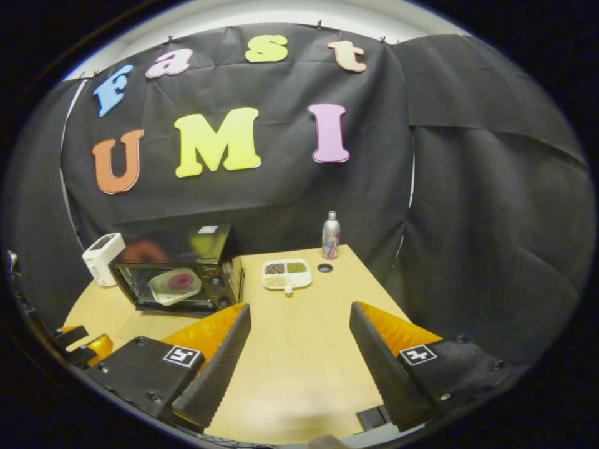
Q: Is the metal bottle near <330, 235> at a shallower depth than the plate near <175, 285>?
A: no
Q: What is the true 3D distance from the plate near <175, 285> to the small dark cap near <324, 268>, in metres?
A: approx 0.486 metres
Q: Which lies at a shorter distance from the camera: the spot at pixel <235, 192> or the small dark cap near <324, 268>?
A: Pretty sure it's the small dark cap near <324, 268>.
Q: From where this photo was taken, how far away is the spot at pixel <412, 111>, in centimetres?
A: I'd estimate 72.4 centimetres.
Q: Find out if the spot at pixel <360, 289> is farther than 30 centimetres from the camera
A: yes
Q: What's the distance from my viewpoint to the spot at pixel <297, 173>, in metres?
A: Approximately 0.787 metres.
